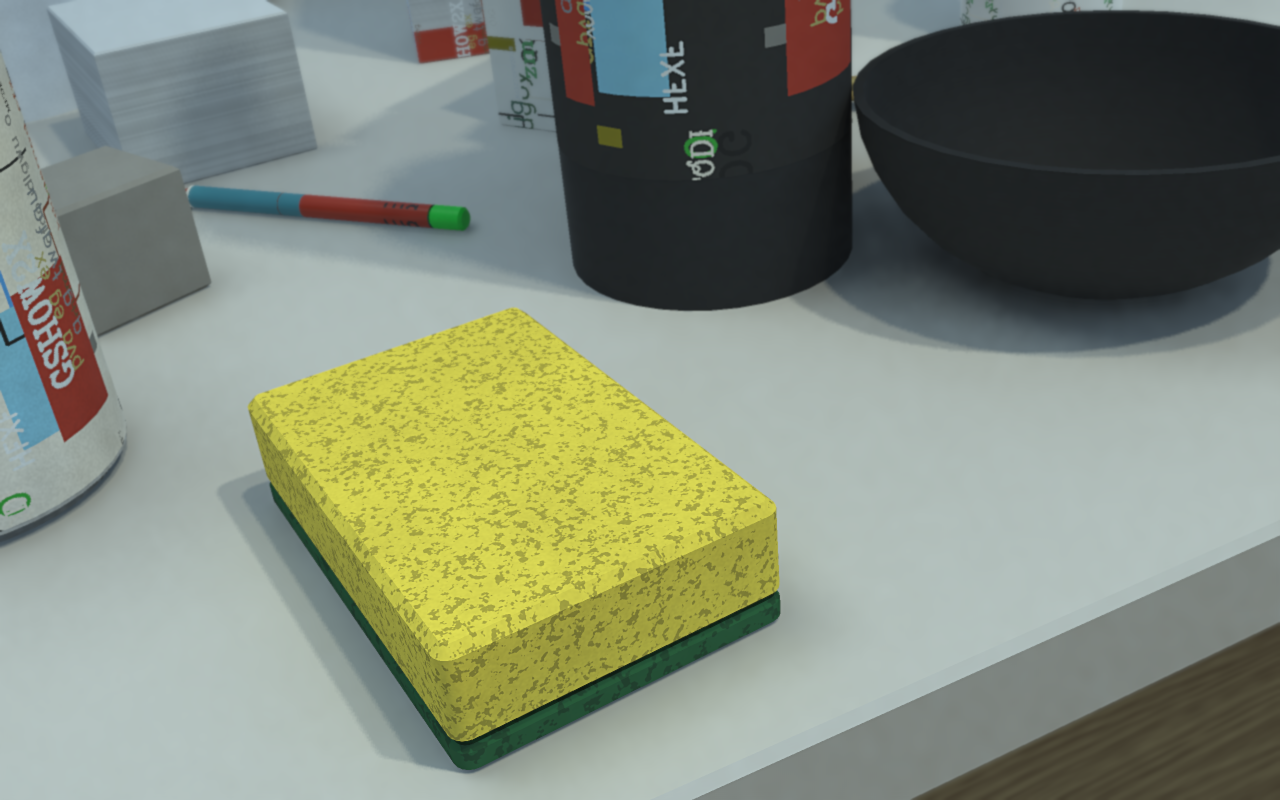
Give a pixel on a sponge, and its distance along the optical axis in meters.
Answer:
(514,528), 0.247 meters

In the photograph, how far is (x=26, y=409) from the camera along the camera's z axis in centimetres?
29.9

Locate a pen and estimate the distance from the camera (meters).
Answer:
[330,207], 0.457 meters

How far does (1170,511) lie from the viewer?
28.0 cm

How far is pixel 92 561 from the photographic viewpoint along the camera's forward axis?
299 millimetres

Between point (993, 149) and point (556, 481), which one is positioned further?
point (993, 149)

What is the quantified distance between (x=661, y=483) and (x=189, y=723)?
10.1 centimetres

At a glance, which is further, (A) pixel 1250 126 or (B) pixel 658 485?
(A) pixel 1250 126

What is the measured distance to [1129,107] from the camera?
419mm

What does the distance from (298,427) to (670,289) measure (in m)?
0.13

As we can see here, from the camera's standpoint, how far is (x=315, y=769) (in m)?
0.24

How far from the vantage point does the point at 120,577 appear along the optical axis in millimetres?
293

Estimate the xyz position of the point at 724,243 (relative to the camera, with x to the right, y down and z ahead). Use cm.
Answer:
(2.4, -4.4, 36.7)

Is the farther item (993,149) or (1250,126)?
(993,149)

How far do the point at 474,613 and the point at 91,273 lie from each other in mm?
223

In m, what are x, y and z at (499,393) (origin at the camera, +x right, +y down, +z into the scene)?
(-0.031, -0.001, 0.291)

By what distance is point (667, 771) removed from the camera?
0.754 ft

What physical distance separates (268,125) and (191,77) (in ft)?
0.11

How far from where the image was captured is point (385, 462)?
0.888ft
